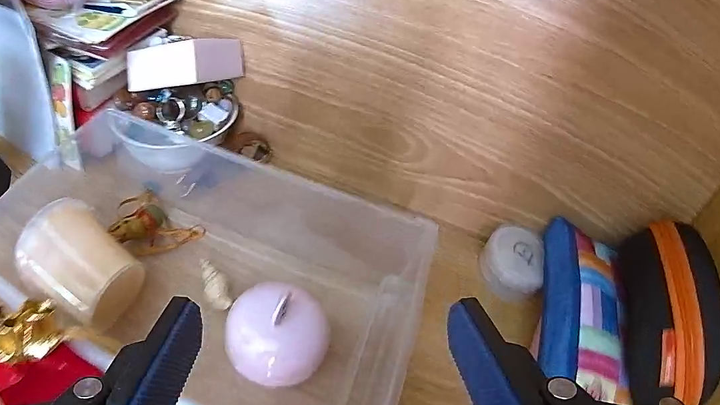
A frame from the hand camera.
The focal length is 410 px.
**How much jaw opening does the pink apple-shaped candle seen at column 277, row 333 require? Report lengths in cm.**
My estimate is 6.0 cm.

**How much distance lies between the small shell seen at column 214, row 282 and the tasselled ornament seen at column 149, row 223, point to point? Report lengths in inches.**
Just about 2.8 in.

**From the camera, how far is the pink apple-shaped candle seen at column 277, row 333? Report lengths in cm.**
The pink apple-shaped candle seen at column 277, row 333 sits about 21.7 cm away.

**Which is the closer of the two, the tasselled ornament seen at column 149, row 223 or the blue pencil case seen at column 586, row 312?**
The blue pencil case sits closer.

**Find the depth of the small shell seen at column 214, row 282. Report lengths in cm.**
I'd estimate 26.5 cm.

